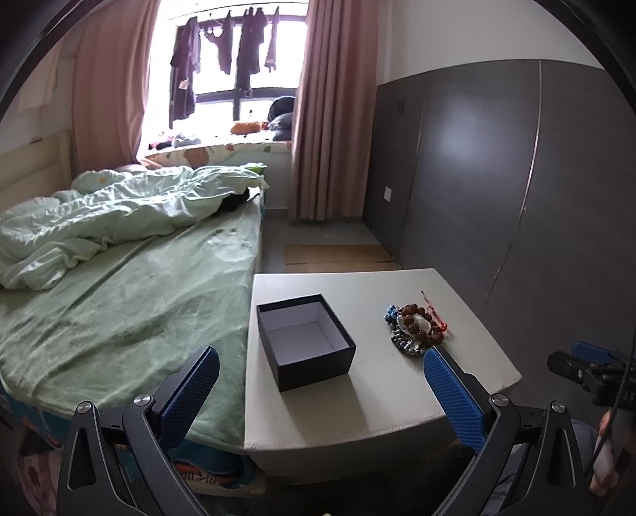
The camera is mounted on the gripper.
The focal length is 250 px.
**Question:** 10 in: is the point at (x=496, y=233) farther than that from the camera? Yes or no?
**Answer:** yes

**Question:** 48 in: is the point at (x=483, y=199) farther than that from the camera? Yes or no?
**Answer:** no

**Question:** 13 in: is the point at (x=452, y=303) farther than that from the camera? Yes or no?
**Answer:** yes

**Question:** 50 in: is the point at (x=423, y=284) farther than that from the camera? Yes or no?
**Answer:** no

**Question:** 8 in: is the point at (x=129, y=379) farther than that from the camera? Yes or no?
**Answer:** yes

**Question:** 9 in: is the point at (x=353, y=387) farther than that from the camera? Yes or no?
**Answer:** yes

